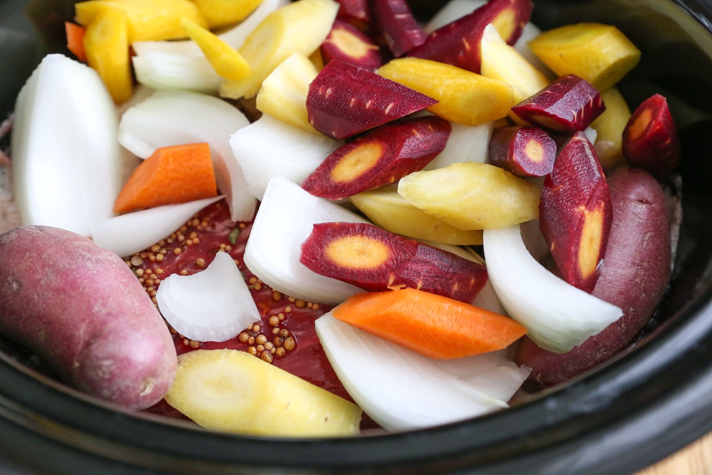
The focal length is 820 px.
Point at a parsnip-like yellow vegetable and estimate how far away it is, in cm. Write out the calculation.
Pixel: (256, 398)
Opposite edges: (175, 378), (359, 421)
Apparent size = √((359 - 175)² + (421 - 378)²) = 189 px
Actual size ≈ 6.6 cm
Distance from the camera = focal length × actual size / apparent size = 820 × 6.6 / 189 = 28.6 cm
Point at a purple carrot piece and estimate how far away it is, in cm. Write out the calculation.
Pixel: (388, 260)
Opposite edges: (303, 243), (485, 282)
Apparent size = √((485 - 303)² + (282 - 243)²) = 186 px
Actual size ≈ 7.0 cm
Distance from the camera = focal length × actual size / apparent size = 820 × 7.0 / 186 = 30.9 cm
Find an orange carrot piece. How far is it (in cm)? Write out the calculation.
Pixel: (428, 322)
Opposite edges: (336, 307), (523, 335)
Apparent size = √((523 - 336)² + (335 - 307)²) = 189 px
Actual size ≈ 6.8 cm
Distance from the camera = focal length × actual size / apparent size = 820 × 6.8 / 189 = 29.5 cm
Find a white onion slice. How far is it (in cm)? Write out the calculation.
Pixel: (413, 379)
Opposite edges: (327, 357), (505, 402)
Apparent size = √((505 - 327)² + (402 - 357)²) = 184 px
Actual size ≈ 6.5 cm
Distance from the camera = focal length × actual size / apparent size = 820 × 6.5 / 184 = 29.0 cm
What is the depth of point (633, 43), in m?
0.365
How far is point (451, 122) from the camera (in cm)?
34.0
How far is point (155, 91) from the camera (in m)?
0.379
